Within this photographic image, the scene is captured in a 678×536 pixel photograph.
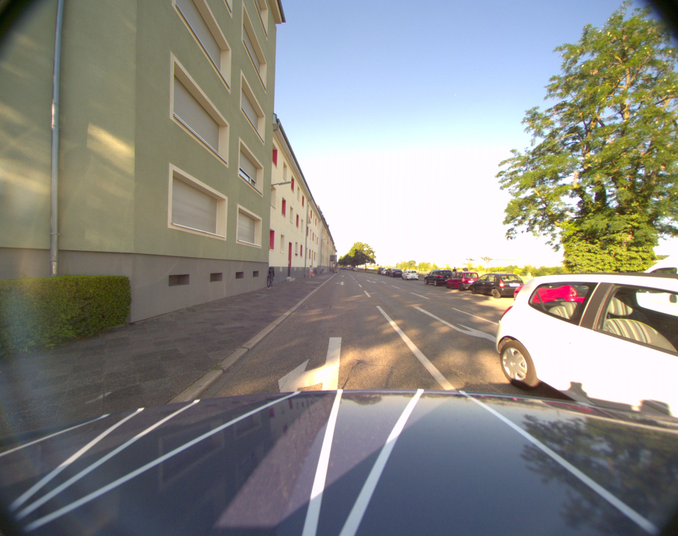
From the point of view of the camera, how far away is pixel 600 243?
14933 millimetres

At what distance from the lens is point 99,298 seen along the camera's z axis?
4.47m

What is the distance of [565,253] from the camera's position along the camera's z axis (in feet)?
51.1

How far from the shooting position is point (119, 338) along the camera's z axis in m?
4.91

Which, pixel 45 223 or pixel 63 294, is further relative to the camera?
pixel 45 223

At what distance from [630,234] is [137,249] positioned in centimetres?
2265

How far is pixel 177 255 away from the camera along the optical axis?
680 centimetres

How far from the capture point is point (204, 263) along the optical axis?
8.10 m

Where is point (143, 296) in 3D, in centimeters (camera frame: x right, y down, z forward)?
(-475, 61, 574)

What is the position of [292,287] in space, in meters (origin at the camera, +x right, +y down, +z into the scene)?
(-3.47, 1.21, 17.29)

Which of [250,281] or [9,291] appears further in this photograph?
[250,281]

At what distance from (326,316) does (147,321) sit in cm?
482

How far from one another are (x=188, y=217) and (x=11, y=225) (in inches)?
146

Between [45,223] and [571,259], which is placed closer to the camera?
[45,223]

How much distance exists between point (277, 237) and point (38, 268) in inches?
526

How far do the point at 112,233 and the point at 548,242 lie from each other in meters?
25.6

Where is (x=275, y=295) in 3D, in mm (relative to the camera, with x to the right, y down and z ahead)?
(-3478, 1316, 12727)

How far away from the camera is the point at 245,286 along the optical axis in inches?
455

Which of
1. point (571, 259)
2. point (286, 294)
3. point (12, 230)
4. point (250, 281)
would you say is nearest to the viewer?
point (12, 230)

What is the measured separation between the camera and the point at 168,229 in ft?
21.0

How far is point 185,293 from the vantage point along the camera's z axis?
23.8ft

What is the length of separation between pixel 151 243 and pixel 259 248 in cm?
736

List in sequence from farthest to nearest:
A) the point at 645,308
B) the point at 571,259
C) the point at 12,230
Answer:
the point at 571,259, the point at 12,230, the point at 645,308
